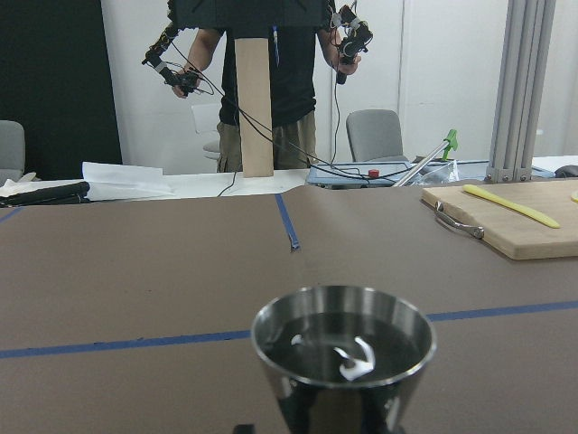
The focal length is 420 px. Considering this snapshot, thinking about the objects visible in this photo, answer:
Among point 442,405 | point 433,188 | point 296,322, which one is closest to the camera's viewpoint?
point 296,322

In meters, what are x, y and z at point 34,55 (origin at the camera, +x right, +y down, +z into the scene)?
(-1.291, -0.830, 2.119)

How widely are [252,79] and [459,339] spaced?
1061 millimetres

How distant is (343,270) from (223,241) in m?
0.16

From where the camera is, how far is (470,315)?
333 millimetres

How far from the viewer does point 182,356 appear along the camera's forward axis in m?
0.29

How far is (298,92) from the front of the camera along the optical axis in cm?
154.9

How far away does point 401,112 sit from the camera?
2.57 meters

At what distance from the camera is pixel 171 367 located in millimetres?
285

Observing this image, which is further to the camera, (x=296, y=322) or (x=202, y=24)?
(x=202, y=24)

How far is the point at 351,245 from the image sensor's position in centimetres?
47.6

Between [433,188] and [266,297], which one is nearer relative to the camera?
[266,297]

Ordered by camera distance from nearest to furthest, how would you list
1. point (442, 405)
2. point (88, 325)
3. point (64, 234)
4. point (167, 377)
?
1. point (442, 405)
2. point (167, 377)
3. point (88, 325)
4. point (64, 234)

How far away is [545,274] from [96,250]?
1.550 ft

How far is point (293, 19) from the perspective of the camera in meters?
1.18

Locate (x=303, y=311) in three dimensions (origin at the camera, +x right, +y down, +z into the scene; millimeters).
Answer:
(5, 35, 159)

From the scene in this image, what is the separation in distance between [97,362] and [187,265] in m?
0.16

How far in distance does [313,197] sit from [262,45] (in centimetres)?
69.9

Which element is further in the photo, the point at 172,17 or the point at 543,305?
the point at 172,17

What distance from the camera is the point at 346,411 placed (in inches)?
4.86

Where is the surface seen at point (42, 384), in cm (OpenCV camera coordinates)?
(-16.0, 10.7, 27.1)

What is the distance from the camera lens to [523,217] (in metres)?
0.50

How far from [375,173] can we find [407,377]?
1.00 meters
